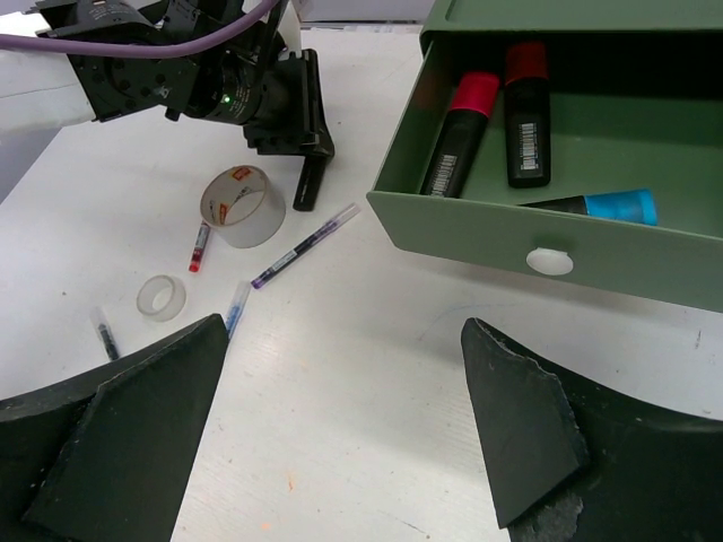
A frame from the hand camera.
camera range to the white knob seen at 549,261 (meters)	0.21
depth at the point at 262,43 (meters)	0.34
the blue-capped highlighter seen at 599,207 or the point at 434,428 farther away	point at 434,428
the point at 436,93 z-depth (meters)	0.28
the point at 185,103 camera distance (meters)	0.32
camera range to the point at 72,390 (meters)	0.08
